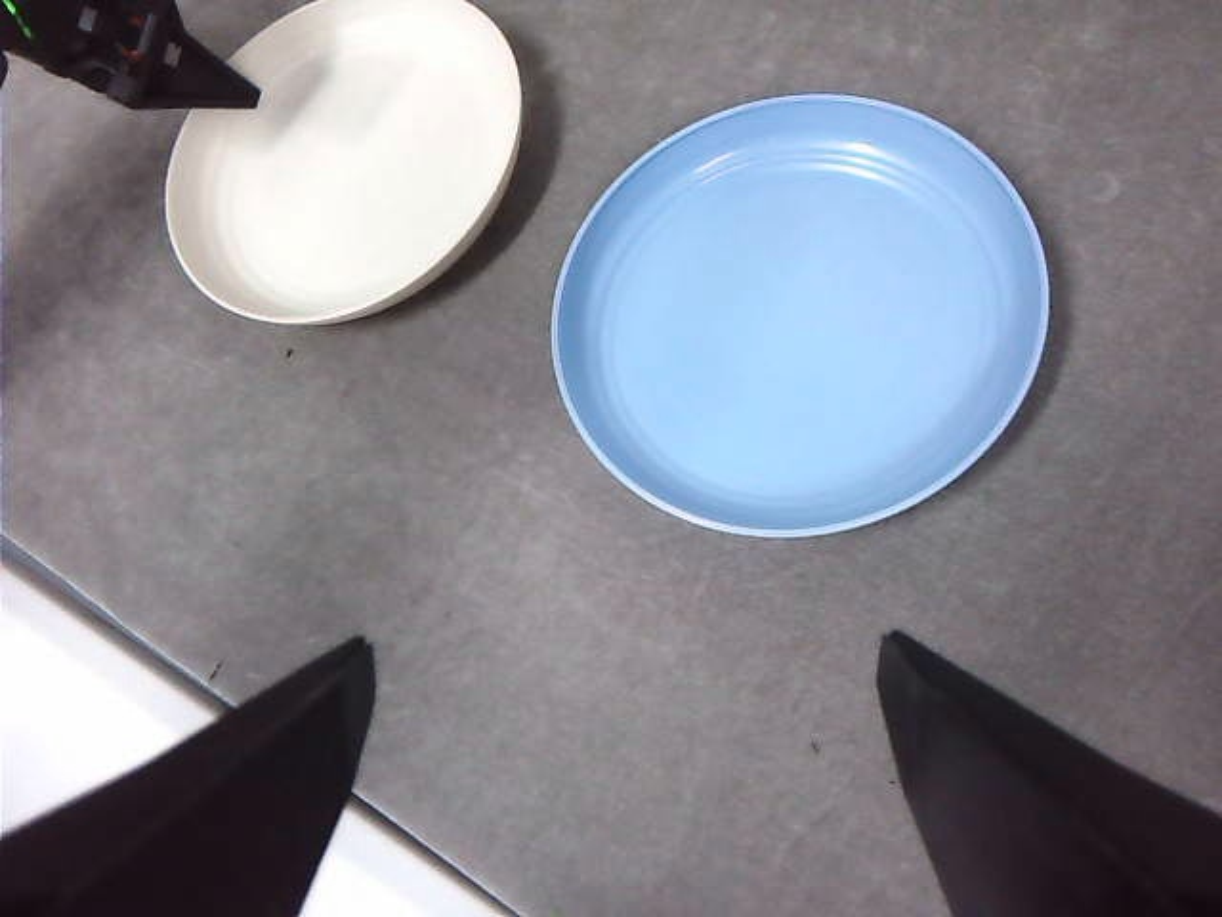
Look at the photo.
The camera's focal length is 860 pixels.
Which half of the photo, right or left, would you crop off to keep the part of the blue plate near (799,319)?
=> Left
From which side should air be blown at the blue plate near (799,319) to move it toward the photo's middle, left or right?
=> Right
